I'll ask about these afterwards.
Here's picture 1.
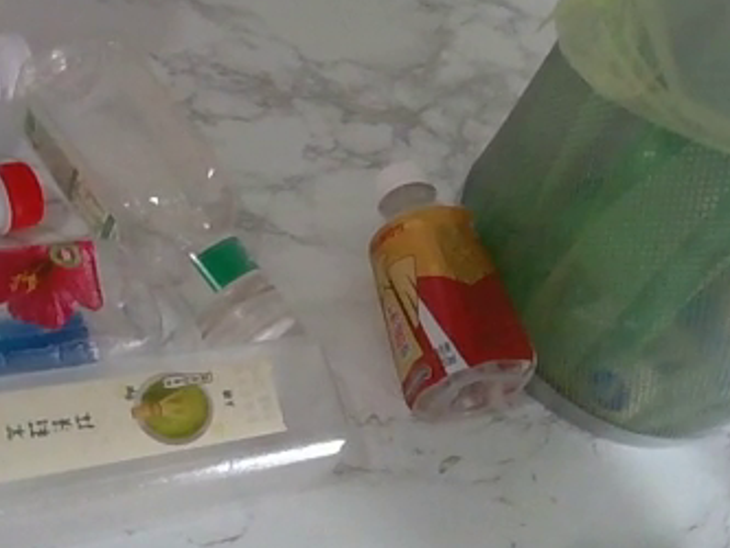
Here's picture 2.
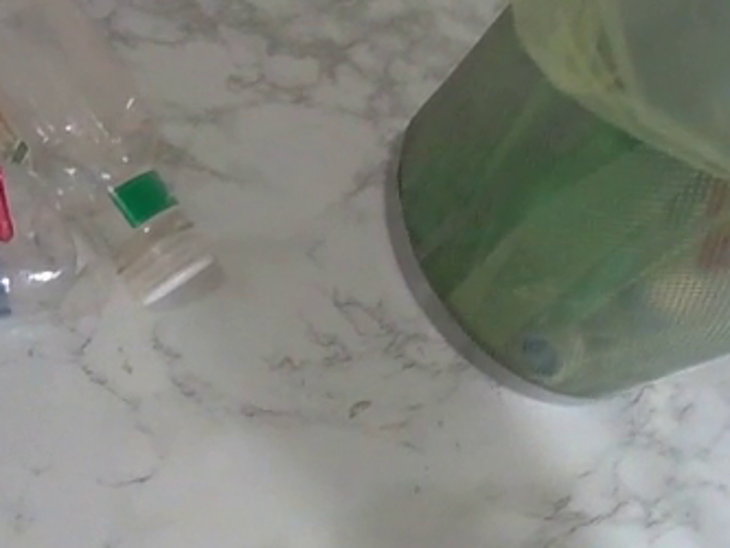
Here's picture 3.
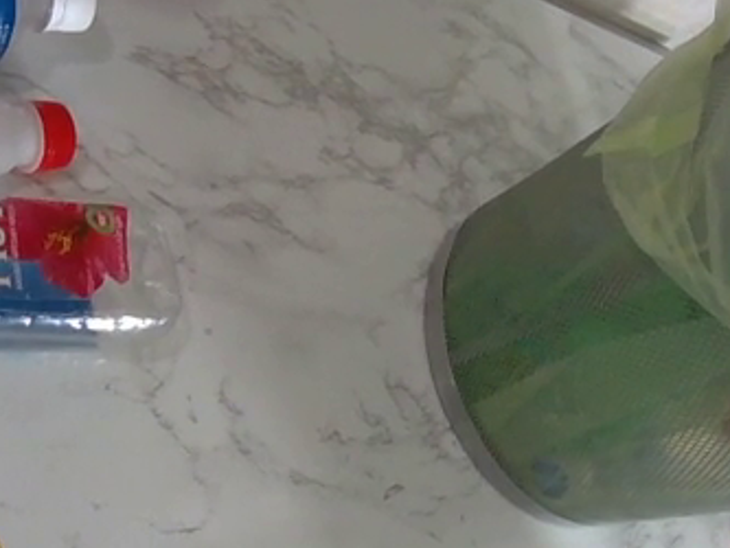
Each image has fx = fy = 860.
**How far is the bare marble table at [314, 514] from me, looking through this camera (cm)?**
40.9

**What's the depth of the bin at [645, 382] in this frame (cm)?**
39.6

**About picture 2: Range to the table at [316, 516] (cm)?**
39.4

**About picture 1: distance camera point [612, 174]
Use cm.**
37.2

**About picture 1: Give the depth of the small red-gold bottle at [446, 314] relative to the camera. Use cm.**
39.8

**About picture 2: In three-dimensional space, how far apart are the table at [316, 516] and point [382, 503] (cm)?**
3.7

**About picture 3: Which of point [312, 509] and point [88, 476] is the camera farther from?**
point [312, 509]

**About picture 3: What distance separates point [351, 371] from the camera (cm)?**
45.4

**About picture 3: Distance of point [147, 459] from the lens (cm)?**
36.9

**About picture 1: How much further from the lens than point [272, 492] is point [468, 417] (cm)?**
5.9

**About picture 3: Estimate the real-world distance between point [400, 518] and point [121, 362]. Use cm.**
16.5

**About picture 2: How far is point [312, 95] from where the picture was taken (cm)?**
50.7

